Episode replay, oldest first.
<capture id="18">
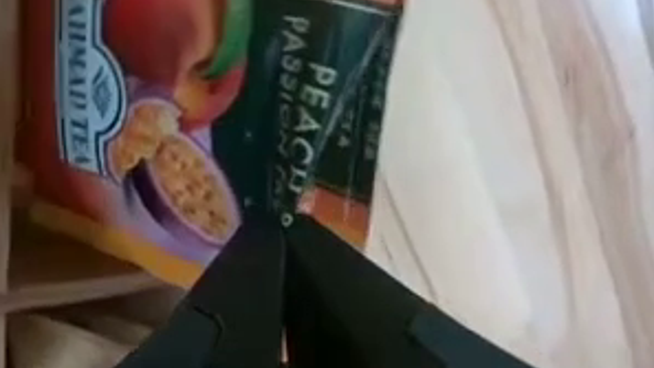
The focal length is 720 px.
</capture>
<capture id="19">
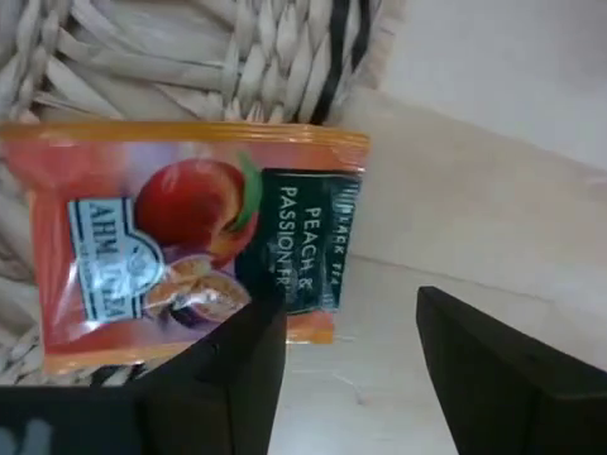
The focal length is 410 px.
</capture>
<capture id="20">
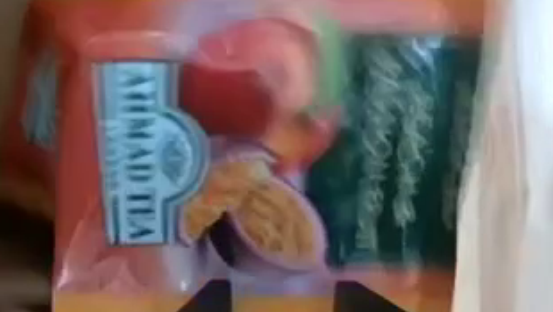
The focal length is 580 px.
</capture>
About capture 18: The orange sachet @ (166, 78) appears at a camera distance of 110 millimeters.
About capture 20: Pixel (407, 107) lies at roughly 105 millimeters from the camera.
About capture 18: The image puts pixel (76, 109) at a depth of 116 millimeters.
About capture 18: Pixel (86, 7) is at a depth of 110 millimeters.
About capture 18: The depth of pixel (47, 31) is 113 millimeters.
